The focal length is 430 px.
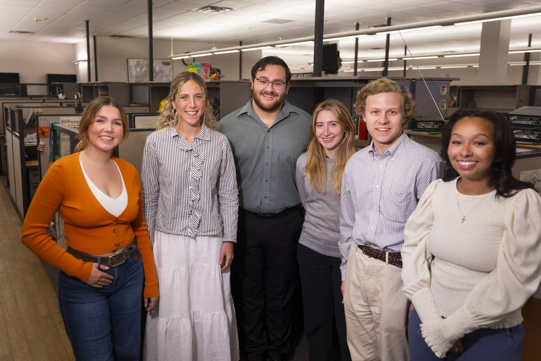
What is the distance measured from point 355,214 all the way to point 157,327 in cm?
102

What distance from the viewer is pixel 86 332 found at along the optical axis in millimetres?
1533

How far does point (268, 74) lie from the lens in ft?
6.91

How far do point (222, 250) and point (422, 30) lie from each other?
9524 millimetres

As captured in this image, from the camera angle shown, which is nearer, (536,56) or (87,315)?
(87,315)

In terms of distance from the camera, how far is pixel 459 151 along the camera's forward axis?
117cm

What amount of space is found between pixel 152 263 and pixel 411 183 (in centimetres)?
107

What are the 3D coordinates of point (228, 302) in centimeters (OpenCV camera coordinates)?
(-20, 58, 203)

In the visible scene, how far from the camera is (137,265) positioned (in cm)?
169

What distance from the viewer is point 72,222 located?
60.0 inches

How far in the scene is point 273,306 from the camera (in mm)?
2273

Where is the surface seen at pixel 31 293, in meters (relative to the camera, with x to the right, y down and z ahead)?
(-1.78, 0.85, 3.21)

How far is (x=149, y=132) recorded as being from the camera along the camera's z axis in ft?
8.19

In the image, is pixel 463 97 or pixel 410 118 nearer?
pixel 410 118

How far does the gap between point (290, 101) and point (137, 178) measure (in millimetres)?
2094

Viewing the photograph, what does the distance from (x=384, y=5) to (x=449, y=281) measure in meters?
6.93

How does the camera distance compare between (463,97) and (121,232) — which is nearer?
(121,232)

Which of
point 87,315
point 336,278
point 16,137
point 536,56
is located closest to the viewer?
point 87,315

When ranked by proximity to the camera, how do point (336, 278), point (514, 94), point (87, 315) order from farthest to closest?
point (514, 94) → point (336, 278) → point (87, 315)

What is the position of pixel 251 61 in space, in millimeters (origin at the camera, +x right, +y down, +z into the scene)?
(-625, -3983, 14375)

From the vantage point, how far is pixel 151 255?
69.7 inches

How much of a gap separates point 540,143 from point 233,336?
1.96 metres

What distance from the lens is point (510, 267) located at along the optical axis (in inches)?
42.9
